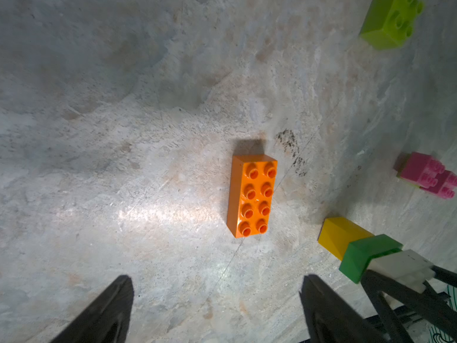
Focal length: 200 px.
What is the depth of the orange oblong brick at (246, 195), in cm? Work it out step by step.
Real size ≈ 3.5 cm
Opposite edges: (229, 194), (271, 198)
Size in the image = √((271 − 229)² + (198 − 194)²) = 42 px
Depth = focal length × real size ÷ size in the image = 200 × 3.5 ÷ 42 = 16.7 cm
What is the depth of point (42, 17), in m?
0.10
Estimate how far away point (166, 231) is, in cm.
16.4
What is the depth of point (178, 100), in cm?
13.5
